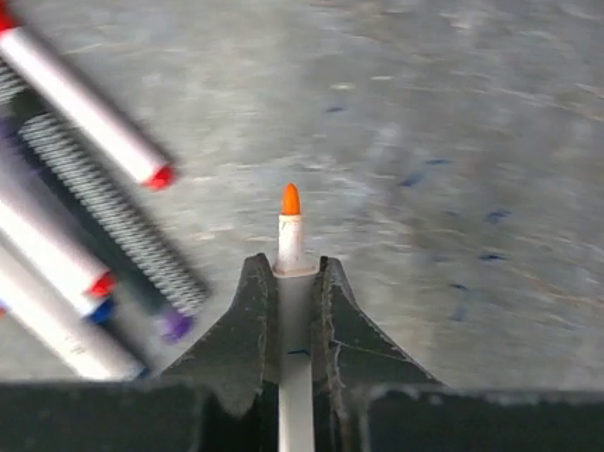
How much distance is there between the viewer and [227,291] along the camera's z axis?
0.692ft

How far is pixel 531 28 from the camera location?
0.165 metres

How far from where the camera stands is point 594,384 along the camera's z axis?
19.0 centimetres

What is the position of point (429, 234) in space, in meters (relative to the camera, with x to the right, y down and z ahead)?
(0.040, 0.002, 0.189)

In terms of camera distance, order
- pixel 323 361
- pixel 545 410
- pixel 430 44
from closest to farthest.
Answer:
pixel 545 410 < pixel 323 361 < pixel 430 44

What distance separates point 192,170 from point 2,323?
0.106 m

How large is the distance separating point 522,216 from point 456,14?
0.204 ft

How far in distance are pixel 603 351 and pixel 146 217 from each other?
0.154 m

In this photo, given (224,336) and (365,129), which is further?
(365,129)

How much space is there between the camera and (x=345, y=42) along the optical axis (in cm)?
17.8

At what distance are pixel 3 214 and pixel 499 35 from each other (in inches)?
6.58

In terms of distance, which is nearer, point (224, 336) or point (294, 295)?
point (224, 336)

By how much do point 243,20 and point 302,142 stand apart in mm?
41

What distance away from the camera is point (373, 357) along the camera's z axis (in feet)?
0.284

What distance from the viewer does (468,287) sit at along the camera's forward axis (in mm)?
191

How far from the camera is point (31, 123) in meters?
0.204

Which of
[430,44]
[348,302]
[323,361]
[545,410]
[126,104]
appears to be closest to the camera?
[545,410]

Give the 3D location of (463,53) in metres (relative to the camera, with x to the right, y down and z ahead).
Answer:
(0.046, -0.049, 0.171)

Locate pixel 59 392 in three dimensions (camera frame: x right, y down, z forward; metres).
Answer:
(-0.014, 0.009, 0.035)

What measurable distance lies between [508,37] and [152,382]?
16.0 cm

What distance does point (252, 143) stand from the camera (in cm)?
19.3

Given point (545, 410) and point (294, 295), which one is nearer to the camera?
point (545, 410)

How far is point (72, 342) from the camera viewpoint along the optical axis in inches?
8.47
